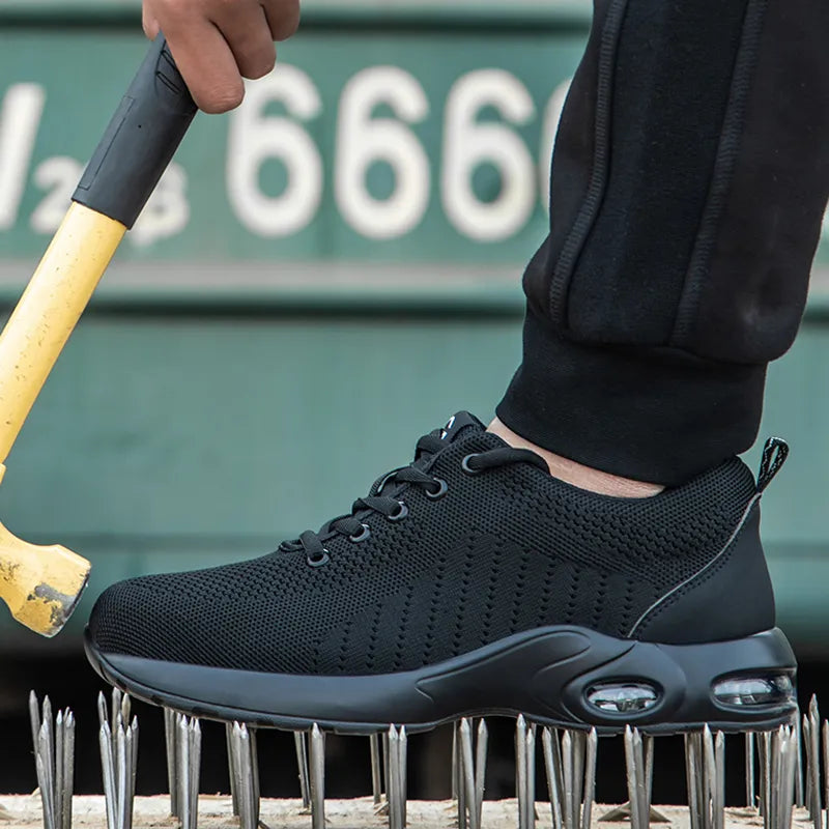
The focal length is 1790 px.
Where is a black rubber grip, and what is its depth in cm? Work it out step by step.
Pixel: (139, 140)
Edges: (106, 215), (172, 57)
Apparent size = √((172 - 106)² + (215 - 57)²) = 171 px
Physical size ≈ 7.2 cm
Depth = focal length · physical size / apparent size = 1790 · 7.2 / 171 = 75.4 cm
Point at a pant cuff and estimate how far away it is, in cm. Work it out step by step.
Pixel: (632, 406)
Edges: (508, 390), (759, 425)
Apparent size = √((759 - 508)² + (425 - 390)²) = 253 px
Physical size ≈ 10.4 cm
Depth = focal length · physical size / apparent size = 1790 · 10.4 / 253 = 73.6 cm
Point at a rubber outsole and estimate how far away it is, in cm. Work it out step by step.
Pixel: (484, 688)
Edges: (111, 683), (795, 673)
Apparent size = √((795 - 111)² + (683 - 673)²) = 684 px
Physical size ≈ 28.2 cm
Depth = focal length · physical size / apparent size = 1790 · 28.2 / 684 = 73.8 cm
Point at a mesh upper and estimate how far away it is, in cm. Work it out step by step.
Pixel: (437, 577)
Edges: (95, 639), (743, 510)
Apparent size = √((743 - 95)² + (639 - 510)²) = 661 px
Physical size ≈ 27.6 cm
Depth = focal length · physical size / apparent size = 1790 · 27.6 / 661 = 74.7 cm
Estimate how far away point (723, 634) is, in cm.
74.9
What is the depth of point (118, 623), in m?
0.74
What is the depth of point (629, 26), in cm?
70.0
